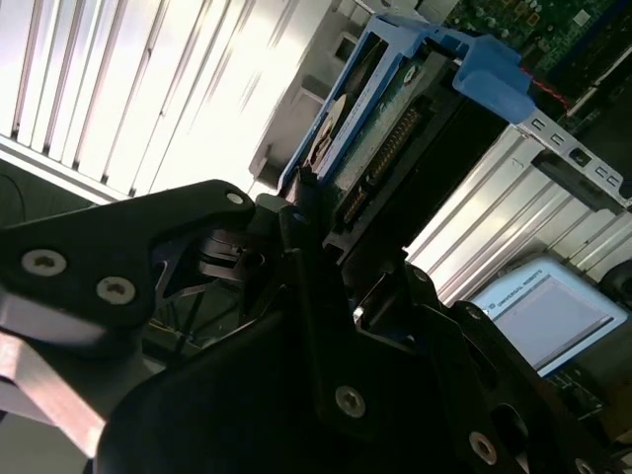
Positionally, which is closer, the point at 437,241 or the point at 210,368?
the point at 210,368

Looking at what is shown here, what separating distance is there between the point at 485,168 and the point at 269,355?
51.0 centimetres

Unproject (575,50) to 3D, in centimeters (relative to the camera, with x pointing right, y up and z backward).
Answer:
(27.8, 19.6, -41.2)

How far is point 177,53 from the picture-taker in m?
0.45

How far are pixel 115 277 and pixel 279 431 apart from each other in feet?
0.13

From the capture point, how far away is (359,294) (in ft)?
0.42

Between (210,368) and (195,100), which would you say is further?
(195,100)

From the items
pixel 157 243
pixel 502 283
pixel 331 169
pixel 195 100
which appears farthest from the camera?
pixel 502 283

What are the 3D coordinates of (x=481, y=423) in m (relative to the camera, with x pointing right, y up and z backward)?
(0.032, -0.036, -0.074)

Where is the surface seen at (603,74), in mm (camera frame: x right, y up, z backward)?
(273, 152, -365)

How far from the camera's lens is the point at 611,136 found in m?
0.42

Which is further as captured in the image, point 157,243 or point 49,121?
point 49,121

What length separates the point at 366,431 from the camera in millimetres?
62

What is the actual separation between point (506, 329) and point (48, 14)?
0.74 meters

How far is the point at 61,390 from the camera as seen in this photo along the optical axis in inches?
2.44

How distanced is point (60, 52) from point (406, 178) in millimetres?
509

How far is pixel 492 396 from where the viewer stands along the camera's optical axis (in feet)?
0.31

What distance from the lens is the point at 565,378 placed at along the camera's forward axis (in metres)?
1.81

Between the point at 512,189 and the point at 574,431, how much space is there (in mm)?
499

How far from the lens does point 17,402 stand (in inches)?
2.90

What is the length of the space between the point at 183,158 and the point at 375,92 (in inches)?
16.99

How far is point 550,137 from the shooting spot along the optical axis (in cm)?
31.3

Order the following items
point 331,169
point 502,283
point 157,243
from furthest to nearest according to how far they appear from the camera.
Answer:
point 502,283 > point 331,169 > point 157,243
